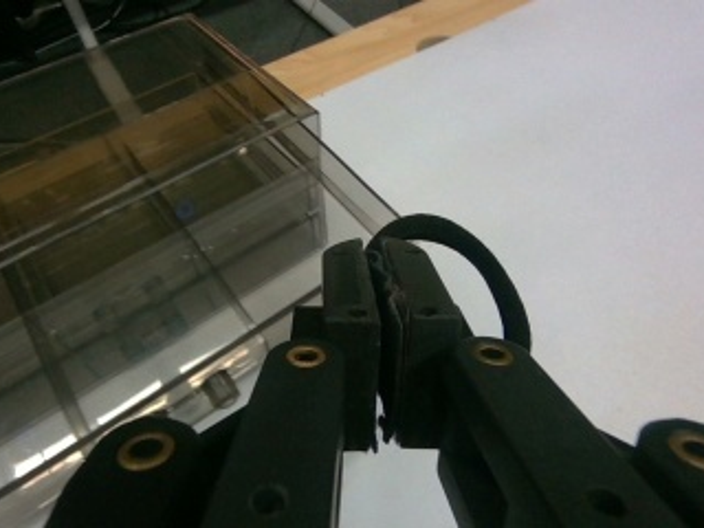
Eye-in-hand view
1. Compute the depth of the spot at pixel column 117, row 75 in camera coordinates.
Roughly 10.7 in
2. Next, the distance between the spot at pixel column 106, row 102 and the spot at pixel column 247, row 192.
Roughly 4.9 in
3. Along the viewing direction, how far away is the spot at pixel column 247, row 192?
Roughly 9.1 in
